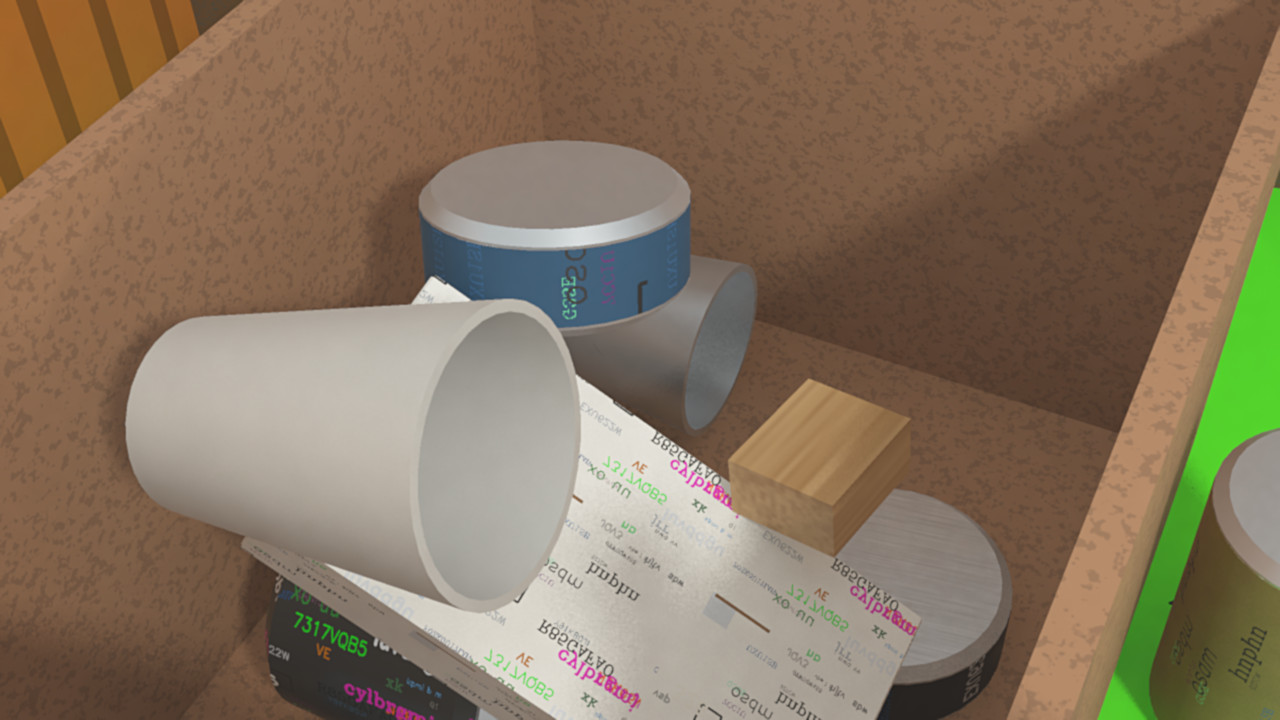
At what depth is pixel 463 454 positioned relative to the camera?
0.421 m

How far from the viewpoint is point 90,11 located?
0.709 m

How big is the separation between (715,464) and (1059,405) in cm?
14.3

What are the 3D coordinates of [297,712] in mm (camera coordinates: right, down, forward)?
(-121, 125, 560)

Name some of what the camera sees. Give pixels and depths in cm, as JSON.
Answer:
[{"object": "cup", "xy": [348, 436], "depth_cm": 35.6}, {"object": "can", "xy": [561, 231], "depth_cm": 46.0}]

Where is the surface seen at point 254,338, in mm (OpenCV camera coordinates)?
(-95, -5, 389)

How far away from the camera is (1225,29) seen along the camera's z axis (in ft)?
1.664

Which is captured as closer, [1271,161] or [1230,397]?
[1271,161]

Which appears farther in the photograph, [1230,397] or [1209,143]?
[1230,397]

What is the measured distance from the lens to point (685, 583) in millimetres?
463

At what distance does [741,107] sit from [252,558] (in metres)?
0.253

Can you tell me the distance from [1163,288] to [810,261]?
143mm

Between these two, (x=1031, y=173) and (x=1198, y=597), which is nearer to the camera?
(x=1198, y=597)

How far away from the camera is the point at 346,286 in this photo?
573 millimetres

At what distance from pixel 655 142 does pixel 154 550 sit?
26.3cm

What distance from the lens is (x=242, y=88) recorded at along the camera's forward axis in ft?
1.590

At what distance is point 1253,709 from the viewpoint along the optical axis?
0.495 meters

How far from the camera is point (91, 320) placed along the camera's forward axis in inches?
17.88
